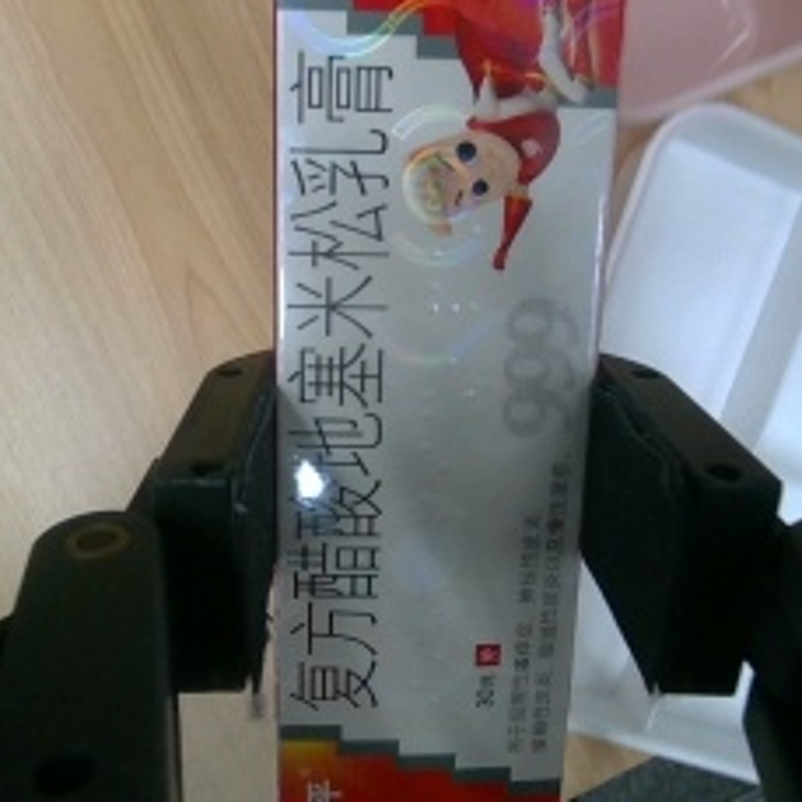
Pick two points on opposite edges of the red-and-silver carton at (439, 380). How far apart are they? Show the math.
Physical span ~ 3.8 cm
Opposite edges: (279, 375), (591, 386)
Span in the image = sqrt((591 - 279)**2 + (386 - 375)**2) = 312 px
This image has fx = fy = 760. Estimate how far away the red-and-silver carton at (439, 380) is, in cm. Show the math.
Depth = focal length * physical span / span in the image = 760 * 3.8 / 312 = 9.3 cm
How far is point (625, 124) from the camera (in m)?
0.278
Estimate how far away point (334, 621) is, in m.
0.096
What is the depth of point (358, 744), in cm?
9.8
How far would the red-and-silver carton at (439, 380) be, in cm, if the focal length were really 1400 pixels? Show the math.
Depth = focal length * physical span / span in the image = 1400 * 3.8 / 312 = 17.1 cm
